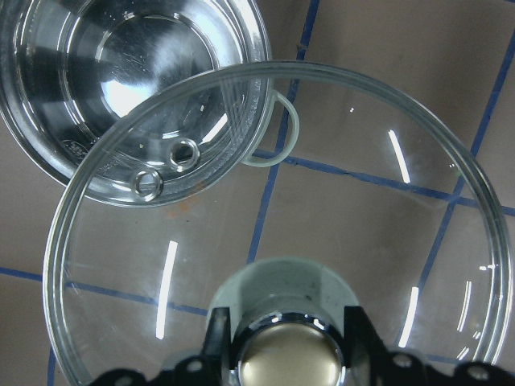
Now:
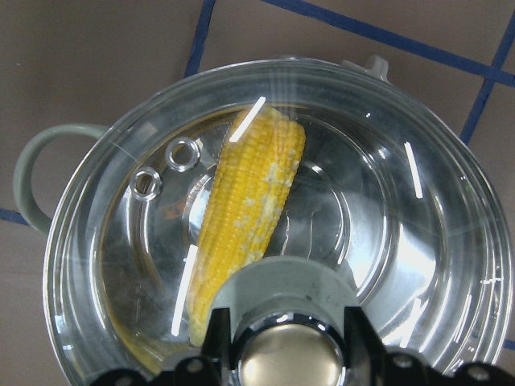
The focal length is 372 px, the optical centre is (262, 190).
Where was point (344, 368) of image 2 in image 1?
moved
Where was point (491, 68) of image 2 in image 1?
out of view
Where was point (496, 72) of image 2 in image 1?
out of view
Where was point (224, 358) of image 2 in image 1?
on the gripper
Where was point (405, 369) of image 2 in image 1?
on the gripper
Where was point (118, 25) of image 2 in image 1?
out of view
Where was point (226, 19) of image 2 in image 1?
out of view
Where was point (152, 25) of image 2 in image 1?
out of view
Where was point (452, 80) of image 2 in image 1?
out of view
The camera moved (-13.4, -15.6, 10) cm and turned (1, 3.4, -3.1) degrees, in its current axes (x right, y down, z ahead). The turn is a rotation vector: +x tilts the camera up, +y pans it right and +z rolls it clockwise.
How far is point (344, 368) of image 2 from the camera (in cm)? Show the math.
Same point in image 1: it moved, so can't triangulate
Depth by eye ≈ 13.7 cm
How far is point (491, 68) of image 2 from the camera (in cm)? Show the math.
Same point in image 1: out of view, so can't triangulate
Depth by eye ≈ 31.1 cm
